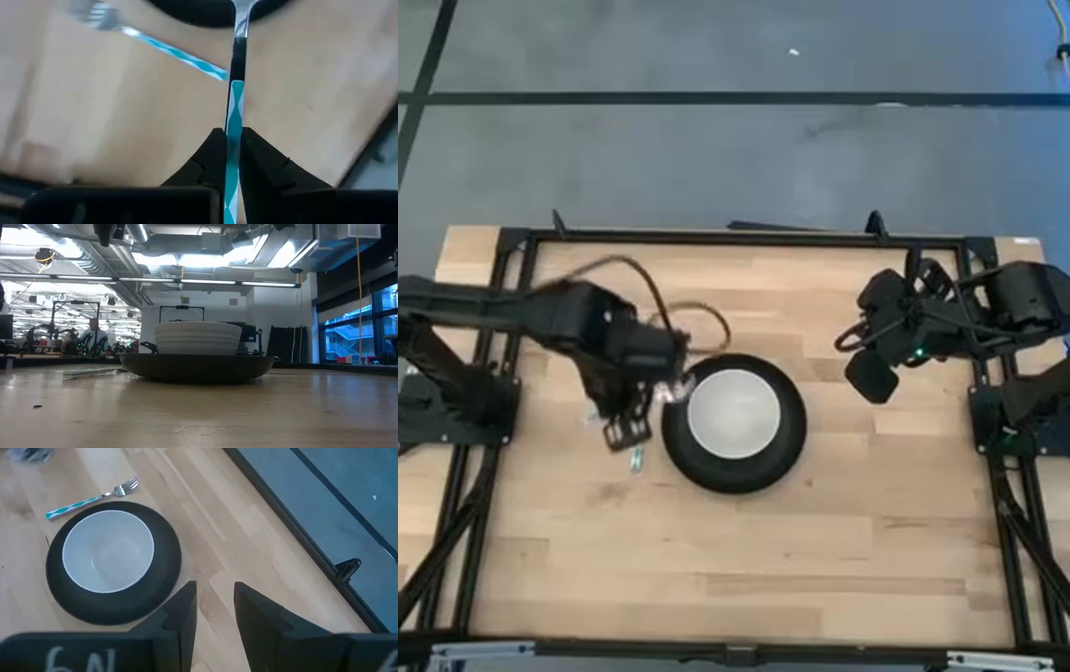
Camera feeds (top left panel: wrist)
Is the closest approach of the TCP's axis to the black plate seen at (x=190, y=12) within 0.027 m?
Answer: no
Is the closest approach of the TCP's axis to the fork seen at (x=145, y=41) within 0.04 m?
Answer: no
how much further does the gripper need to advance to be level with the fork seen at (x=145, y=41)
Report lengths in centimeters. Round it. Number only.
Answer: 20
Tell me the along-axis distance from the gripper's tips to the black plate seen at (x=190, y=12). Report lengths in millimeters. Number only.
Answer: 209
